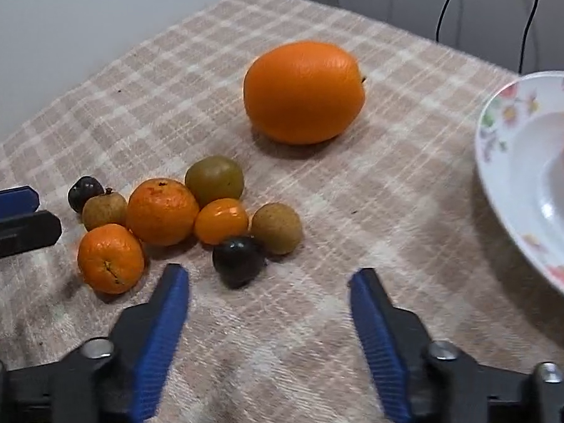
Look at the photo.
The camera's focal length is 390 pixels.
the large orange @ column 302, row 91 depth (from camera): 8.3 inches
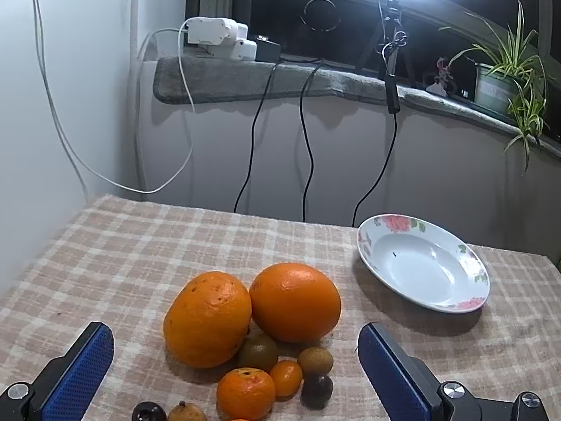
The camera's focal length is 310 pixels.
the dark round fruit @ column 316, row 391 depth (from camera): 7.6 inches
